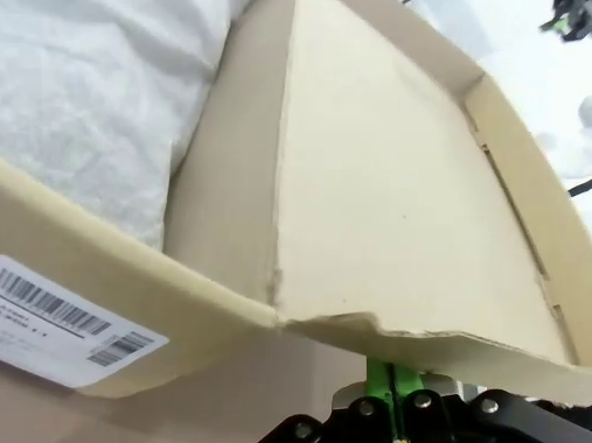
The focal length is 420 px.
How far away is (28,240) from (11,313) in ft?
0.129

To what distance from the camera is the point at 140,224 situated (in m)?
0.156

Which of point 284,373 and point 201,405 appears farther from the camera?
point 284,373

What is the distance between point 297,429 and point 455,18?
126.54 inches

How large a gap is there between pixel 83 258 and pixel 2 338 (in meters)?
0.068

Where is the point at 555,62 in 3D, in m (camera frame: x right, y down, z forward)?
(1.735, -1.146, 2.377)

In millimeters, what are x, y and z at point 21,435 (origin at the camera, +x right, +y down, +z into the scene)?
(-119, 85, 135)

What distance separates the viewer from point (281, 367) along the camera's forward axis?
0.299 metres

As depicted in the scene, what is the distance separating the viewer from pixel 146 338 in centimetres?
10.9

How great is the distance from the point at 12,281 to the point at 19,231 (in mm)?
22

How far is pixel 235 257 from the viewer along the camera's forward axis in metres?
0.139

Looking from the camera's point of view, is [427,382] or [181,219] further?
[181,219]

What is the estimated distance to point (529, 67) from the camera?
97.43 inches

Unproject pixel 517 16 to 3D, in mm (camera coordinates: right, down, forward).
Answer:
(1524, -1504, 2474)

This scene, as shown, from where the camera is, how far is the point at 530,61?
2467 millimetres

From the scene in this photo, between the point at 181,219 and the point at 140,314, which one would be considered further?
the point at 181,219

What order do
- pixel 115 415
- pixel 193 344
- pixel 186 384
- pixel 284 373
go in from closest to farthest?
pixel 193 344
pixel 115 415
pixel 186 384
pixel 284 373

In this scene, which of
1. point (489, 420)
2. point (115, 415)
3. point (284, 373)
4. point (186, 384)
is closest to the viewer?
point (489, 420)

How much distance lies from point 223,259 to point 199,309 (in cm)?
4.5

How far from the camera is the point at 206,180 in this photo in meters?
0.184

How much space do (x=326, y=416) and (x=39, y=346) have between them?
26.0 centimetres

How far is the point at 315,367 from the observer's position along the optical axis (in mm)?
335

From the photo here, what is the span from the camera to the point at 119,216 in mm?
146
